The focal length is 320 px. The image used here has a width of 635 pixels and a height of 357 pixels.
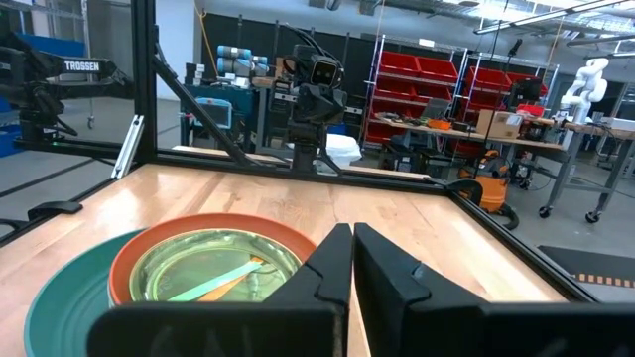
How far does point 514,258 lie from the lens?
1.719 feet

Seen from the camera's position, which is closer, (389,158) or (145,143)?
(145,143)

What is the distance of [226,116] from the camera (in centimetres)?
236.3

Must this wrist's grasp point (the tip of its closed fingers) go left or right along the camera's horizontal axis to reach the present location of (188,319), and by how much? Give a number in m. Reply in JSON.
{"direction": "left", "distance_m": 0.025}

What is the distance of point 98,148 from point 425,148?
308.5 cm

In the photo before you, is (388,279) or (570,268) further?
(570,268)

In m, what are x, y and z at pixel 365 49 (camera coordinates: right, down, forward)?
(0.606, -1.658, 4.102)

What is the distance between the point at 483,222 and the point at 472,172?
2.71 m

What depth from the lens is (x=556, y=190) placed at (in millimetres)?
3295

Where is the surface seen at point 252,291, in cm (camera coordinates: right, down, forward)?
(-6.0, 10.2, 30.0)

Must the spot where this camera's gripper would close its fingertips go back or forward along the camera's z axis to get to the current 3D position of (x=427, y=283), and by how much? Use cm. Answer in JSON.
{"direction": "back", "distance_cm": 4.3}

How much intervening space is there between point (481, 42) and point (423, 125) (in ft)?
6.75

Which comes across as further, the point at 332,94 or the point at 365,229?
the point at 332,94

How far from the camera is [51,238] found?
1.293ft

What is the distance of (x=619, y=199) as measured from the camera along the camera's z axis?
13.522 feet

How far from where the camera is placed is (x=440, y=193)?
2.579ft

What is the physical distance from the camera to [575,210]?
3511 millimetres

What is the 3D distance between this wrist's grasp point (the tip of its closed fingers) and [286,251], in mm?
250

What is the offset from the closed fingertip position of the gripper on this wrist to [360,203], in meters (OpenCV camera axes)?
(0.076, 0.028, 0.549)

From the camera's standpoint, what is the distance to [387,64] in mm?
3961

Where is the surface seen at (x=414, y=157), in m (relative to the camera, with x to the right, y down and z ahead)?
(0.915, -0.221, 3.088)

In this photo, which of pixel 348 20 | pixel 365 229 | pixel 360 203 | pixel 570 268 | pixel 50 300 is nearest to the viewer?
pixel 365 229

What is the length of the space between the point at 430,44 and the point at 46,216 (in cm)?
451.0

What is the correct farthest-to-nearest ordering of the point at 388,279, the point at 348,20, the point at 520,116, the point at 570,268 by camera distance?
1. the point at 348,20
2. the point at 520,116
3. the point at 570,268
4. the point at 388,279

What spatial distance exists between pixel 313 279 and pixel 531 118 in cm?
375.8

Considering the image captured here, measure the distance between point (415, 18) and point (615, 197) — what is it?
347.1 cm

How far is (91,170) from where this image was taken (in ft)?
2.38
